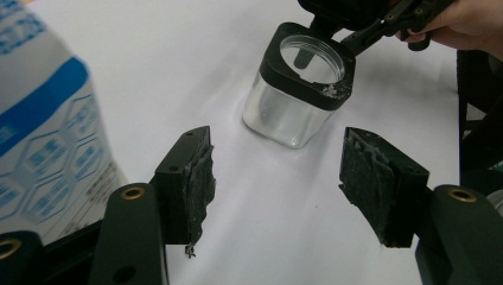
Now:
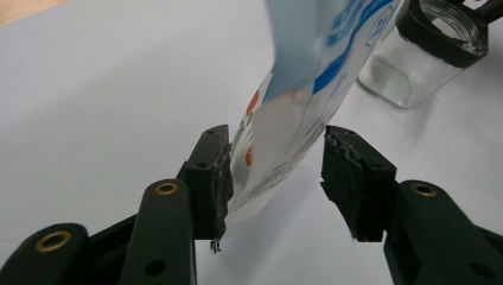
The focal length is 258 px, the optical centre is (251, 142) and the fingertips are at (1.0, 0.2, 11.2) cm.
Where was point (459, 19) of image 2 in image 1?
[330, 54]
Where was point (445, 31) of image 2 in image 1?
[312, 71]
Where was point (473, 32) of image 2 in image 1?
[342, 69]
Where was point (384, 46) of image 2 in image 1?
[260, 90]
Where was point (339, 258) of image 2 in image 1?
out of view
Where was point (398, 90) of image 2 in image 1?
[292, 126]
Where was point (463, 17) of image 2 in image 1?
[332, 52]
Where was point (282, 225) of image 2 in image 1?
out of view
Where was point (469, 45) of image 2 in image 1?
[330, 89]
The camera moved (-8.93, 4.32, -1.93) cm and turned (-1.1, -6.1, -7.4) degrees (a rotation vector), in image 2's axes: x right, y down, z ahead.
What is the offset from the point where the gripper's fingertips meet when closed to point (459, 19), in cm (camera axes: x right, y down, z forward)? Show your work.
Match in image 1: (330, 54)
Lens distortion: small
With the camera's turn undone = (330, 54) rotated by (1.1, 6.1, 7.4) degrees = (374, 58)
Disparity in x = 374 − 459 = -85 px
Pixels from centre = 374 − 251 = 123 px
Depth = (focal length × move right − pixels from centre × move ahead) / disparity = (258 × (-8.93) − 123 × (-1.93)) / (-85) = (-2303.94 − (-237.39)) / (-85) = -2066.55 / (-85) = 24.3 cm
Right of the camera ≈ 19.8 cm
Down from the camera ≈ -11.6 cm
Offset = (right, down, depth) − fingertips = (19.8, -11.6, 24.3) − (1.0, 0.2, 11.2) = (18.8, -11.8, 13.1) cm
Would closing now pinch that exact spot? no
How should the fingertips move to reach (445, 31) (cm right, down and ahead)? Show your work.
Match in image 1: (312, 71)
Lens distortion: small
With the camera's turn undone = (312, 71) rotated by (1.1, 6.1, 7.4) degrees = (352, 74)
Disparity in x = 352 − 445 = -93 px
Pixels from centre = 352 − 251 = 101 px
Depth = (focal length × move right − pixels from centre × move ahead) / disparity = (258 × (-8.93) − 101 × (-1.93)) / (-93) = (-2303.94 − (-194.93)) / (-93) = -2109.01 / (-93) = 22.7 cm
Right of the camera ≈ 17.3 cm
Down from the camera ≈ -9.8 cm
Offset = (right, down, depth) − fingertips = (17.3, -9.8, 22.7) − (1.0, 0.2, 11.2) = (16.3, -10.0, 11.5) cm
Would closing now pinch that exact spot? no
